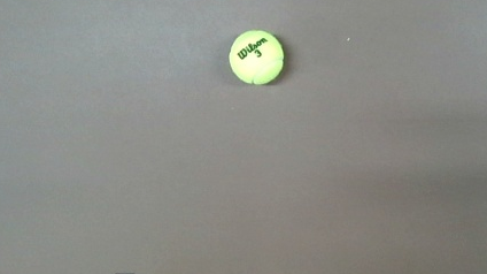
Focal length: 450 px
> Could you tell me whether the tennis ball at (255, 55) would fit into a gap 90 mm wide?
Options: Yes | No
Yes
> The tennis ball at (255, 55) — depth?
Options: 888 mm | 333 mm | 1450 mm | 544 mm
544 mm
